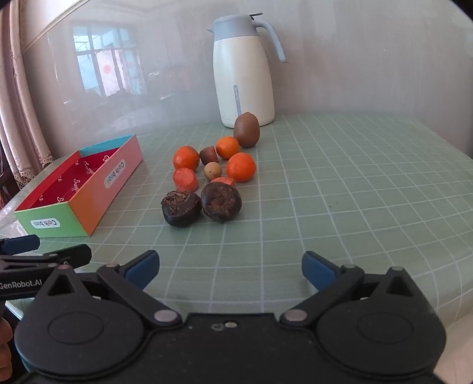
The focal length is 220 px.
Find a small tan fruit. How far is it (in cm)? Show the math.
Position in the image: (212, 171)
Edges: (204, 174), (221, 166)
Size in pixels = √((221 − 204)² + (174 − 166)²) = 19 px
Real size ≈ 2.5 cm
Depth = focal length × real size ÷ size in pixels = 220 × 2.5 ÷ 19 = 28.9 cm
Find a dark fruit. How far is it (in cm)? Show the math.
Position in the image: (181, 207)
Edges: (161, 207), (200, 211)
Size in pixels = √((200 − 161)² + (211 − 207)²) = 39 px
Real size ≈ 4.3 cm
Depth = focal length × real size ÷ size in pixels = 220 × 4.3 ÷ 39 = 24.3 cm
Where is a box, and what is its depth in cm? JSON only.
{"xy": [68, 204], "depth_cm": 20.8}
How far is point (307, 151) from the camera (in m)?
0.340
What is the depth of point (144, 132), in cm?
62.2
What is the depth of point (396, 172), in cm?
25.2
